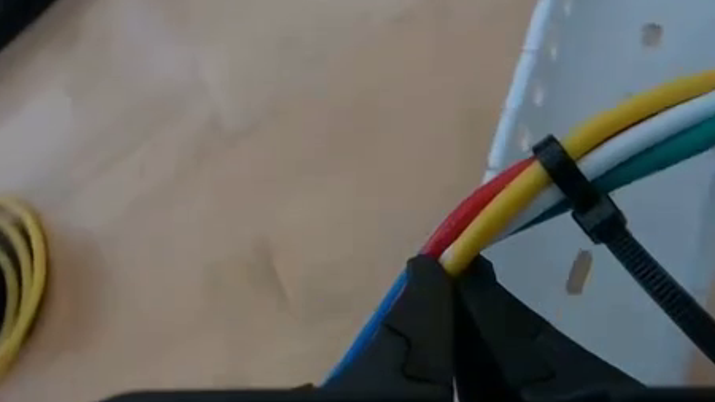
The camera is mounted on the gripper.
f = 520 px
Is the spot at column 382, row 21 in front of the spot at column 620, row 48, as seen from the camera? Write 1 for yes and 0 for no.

0

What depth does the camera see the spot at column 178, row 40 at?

The depth is 23.4 cm.

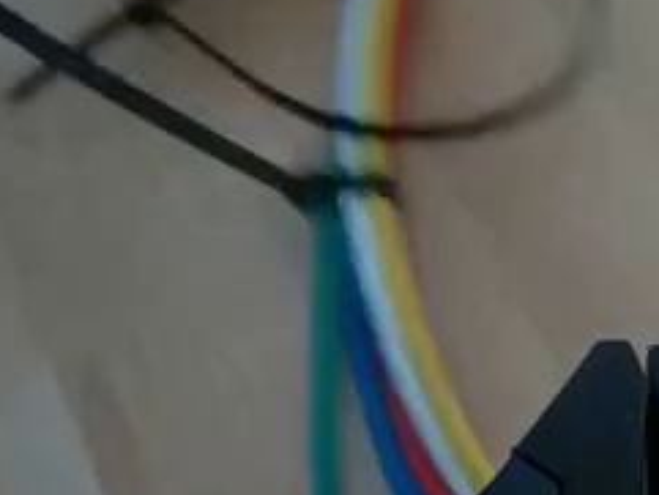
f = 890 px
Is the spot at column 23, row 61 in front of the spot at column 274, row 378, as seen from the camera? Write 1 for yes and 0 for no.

0

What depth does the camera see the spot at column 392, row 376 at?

The depth is 17.8 cm.

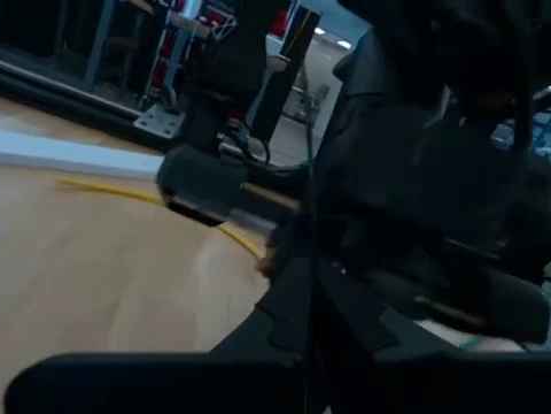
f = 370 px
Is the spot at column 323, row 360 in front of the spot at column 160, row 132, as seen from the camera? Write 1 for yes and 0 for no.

1

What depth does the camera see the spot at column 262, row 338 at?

The depth is 6.1 cm.

